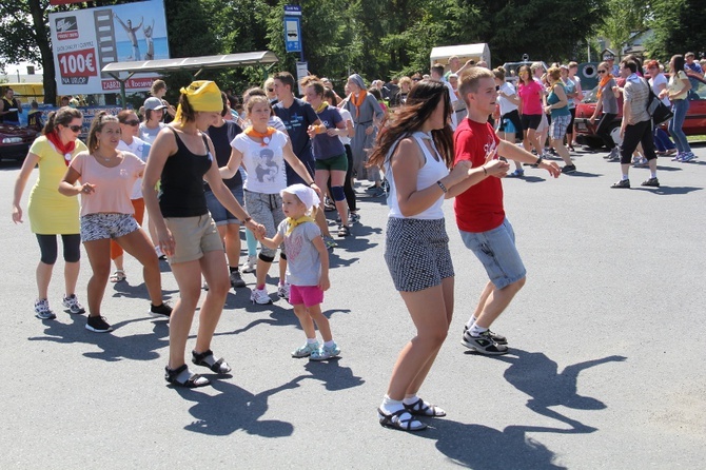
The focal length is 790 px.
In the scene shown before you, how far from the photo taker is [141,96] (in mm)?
31938

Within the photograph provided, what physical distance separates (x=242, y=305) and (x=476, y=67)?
11.0ft

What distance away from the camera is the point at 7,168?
2222 cm

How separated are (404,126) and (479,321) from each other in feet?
6.13

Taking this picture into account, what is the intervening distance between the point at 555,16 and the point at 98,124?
3683 centimetres

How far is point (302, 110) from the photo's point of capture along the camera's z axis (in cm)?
889

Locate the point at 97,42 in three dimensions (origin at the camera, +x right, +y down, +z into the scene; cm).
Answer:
(-1060, -798, 3262)

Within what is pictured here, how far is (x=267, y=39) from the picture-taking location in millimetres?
42156

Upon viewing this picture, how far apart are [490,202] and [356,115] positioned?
751 centimetres

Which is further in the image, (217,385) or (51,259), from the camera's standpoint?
(51,259)

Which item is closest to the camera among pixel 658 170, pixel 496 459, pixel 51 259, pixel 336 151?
pixel 496 459

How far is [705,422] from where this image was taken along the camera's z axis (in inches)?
171

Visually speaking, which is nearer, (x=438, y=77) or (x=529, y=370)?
(x=529, y=370)

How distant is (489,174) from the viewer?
4.14 meters

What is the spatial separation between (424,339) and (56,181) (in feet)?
13.8

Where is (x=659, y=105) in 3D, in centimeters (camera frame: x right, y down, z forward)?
(518, -218, 1331)

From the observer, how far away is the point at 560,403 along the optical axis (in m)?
4.73

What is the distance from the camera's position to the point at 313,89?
30.8ft

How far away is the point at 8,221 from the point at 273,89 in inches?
221

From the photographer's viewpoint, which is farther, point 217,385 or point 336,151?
point 336,151

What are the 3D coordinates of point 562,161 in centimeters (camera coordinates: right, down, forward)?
(421, -147, 1584)

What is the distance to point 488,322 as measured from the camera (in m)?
5.54

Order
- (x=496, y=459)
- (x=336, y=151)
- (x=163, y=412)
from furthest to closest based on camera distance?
(x=336, y=151)
(x=163, y=412)
(x=496, y=459)
